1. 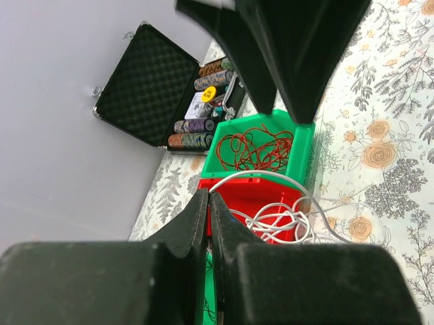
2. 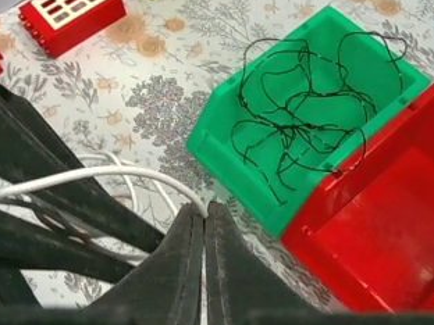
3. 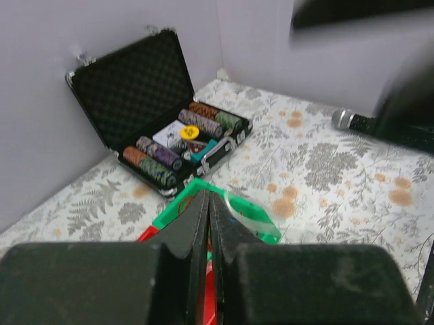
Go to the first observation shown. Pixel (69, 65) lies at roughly 25.7 inches from the camera.
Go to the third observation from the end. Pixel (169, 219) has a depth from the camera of 25.6 inches.
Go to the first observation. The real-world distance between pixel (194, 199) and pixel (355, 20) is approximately 5.2 inches.
